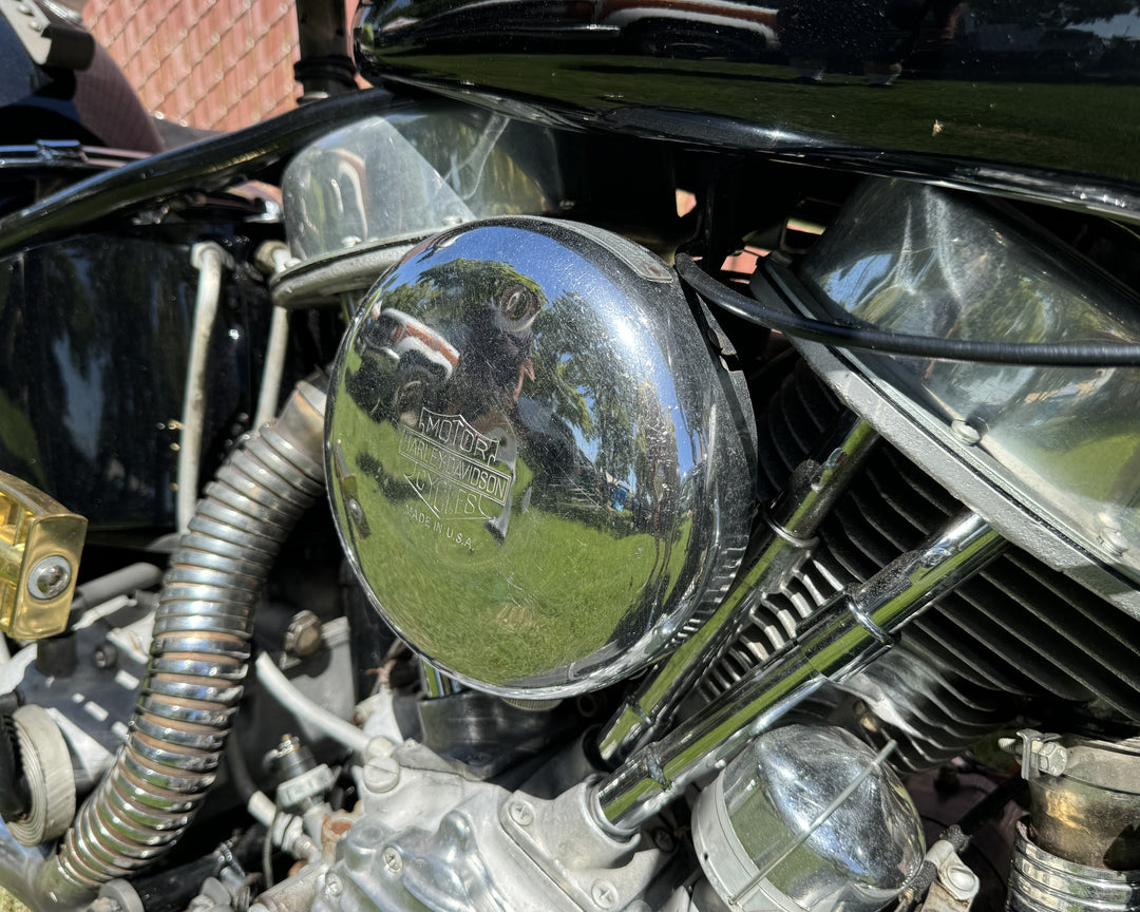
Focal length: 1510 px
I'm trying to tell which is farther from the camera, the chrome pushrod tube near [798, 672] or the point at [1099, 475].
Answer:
the chrome pushrod tube near [798, 672]
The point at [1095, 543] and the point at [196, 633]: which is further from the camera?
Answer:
the point at [196, 633]
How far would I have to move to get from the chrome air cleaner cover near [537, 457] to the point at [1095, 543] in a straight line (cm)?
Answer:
19.6 centimetres
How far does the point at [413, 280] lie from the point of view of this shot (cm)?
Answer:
59.6 centimetres
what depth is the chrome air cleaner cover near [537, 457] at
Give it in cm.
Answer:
55.4 centimetres
